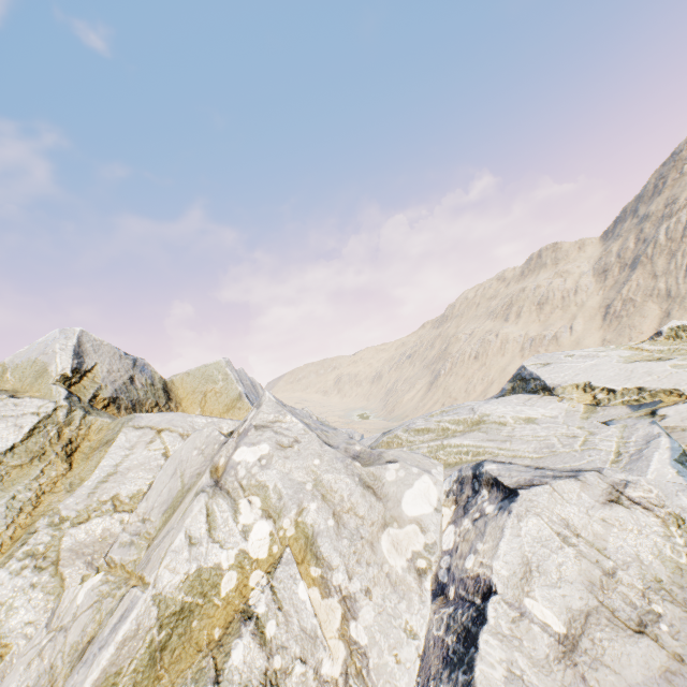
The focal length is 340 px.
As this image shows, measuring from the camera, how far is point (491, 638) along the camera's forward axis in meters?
4.17

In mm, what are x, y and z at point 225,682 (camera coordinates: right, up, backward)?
(-1406, -4052, -4109)

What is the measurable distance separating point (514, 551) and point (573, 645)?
106 centimetres

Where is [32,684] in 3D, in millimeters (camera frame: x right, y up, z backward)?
(-5209, -5713, -5758)

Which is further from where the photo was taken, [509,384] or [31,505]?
[509,384]

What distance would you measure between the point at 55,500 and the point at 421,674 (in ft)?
33.6

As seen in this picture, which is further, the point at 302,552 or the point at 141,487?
the point at 141,487

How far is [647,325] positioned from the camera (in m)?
46.0

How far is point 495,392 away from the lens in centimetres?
5816

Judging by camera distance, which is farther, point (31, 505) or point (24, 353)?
point (24, 353)

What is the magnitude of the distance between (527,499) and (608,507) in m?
1.08

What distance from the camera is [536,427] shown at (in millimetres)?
11812

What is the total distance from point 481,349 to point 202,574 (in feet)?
257

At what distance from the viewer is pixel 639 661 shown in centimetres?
389

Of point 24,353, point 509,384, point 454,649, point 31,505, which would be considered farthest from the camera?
point 509,384

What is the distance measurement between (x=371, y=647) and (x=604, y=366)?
13971 mm

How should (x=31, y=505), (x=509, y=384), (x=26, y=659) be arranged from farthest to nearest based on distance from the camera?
(x=509, y=384) → (x=31, y=505) → (x=26, y=659)

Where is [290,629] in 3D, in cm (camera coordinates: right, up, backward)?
(-68, -366, -440)

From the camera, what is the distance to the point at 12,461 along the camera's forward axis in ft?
31.7

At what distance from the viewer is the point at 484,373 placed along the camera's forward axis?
67688mm

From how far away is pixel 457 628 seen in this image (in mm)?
4625

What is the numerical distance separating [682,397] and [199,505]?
551 inches

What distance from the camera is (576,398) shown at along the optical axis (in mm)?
12969
